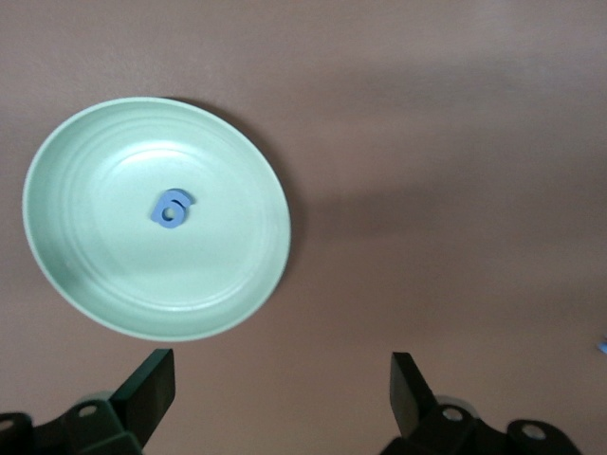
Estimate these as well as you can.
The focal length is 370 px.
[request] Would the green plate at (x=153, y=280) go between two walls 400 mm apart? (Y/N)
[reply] Y
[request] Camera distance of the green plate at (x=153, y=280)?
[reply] approximately 32.0 cm
